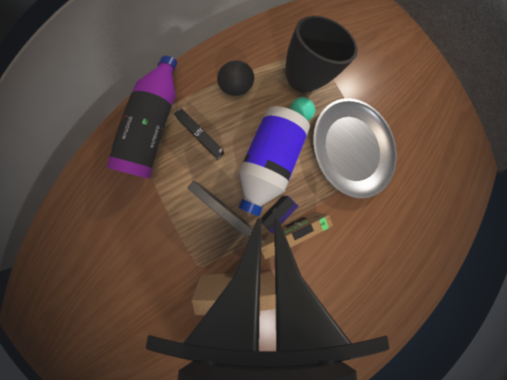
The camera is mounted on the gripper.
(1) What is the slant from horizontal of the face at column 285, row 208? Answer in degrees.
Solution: 1
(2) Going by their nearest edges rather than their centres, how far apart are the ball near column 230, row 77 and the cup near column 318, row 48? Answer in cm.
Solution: 5.1
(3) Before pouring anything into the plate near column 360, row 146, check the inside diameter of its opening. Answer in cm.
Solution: 16.6
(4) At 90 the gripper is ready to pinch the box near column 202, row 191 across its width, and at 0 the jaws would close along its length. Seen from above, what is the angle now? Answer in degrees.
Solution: 40
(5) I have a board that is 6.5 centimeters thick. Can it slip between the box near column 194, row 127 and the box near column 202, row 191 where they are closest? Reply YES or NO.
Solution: NO
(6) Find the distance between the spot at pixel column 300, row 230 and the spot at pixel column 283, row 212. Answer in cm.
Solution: 3.4
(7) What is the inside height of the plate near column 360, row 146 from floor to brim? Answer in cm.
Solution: 1.7
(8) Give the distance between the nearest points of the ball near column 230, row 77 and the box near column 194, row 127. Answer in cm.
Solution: 6.3
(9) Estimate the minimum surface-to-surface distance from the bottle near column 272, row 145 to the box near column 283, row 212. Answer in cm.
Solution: 0.8
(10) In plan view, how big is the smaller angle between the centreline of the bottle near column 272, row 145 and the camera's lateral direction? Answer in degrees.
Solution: 67
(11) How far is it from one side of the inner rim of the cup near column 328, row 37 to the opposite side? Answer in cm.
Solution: 8.0
